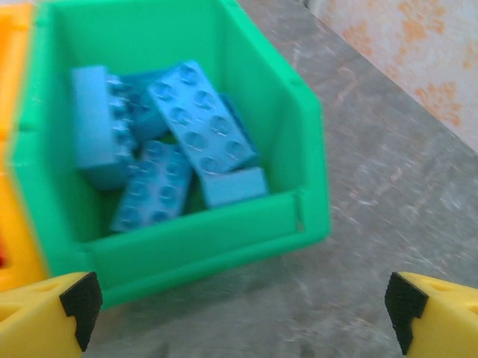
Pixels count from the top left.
Q: How far ahead of the fingertips is the green bin near column 202, row 232, measured along the gripper's pointing direction?
A. 2 centimeters
B. 3 centimeters
A: B
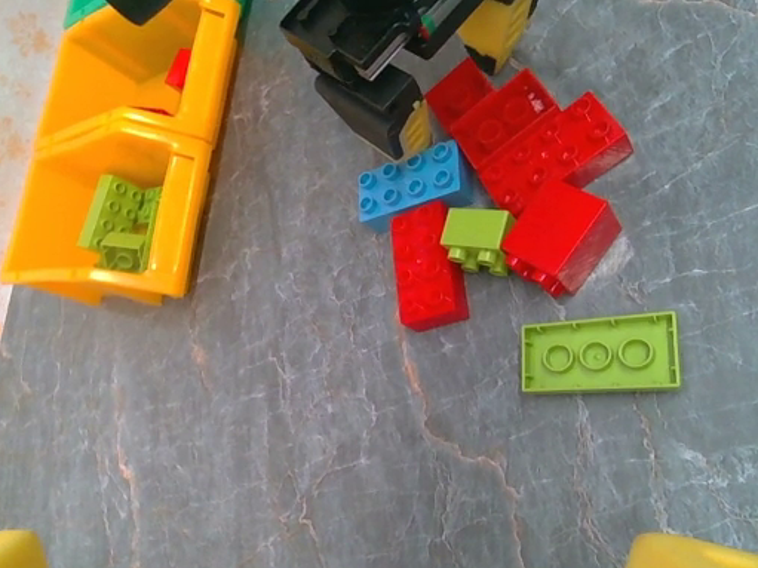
Q: How far ahead of the fingertips is the flat lime plate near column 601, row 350, measured along the gripper's pointing direction?
A. 23 centimeters
B. 34 centimeters
C. 11 centimeters
D. 16 centimeters
A: D
